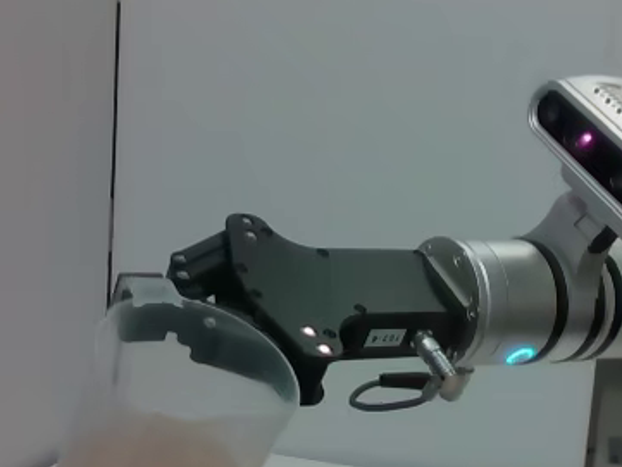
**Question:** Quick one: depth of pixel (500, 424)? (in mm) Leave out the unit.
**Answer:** 830

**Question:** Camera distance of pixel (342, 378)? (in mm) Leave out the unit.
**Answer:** 858

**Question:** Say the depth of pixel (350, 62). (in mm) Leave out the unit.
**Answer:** 829

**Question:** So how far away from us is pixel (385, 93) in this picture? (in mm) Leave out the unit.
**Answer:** 825

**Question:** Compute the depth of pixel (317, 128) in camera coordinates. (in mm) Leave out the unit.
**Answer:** 840

